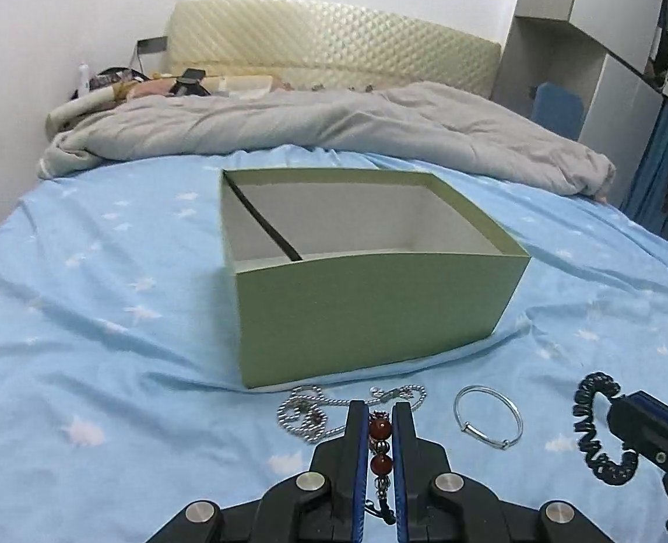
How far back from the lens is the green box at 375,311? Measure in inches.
10 inches

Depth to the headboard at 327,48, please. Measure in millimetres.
1564 millimetres

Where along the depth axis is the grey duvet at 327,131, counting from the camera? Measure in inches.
30 inches

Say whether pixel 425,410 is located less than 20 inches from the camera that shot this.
yes

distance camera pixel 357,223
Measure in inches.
16 inches

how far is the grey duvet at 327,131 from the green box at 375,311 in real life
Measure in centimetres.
62 centimetres

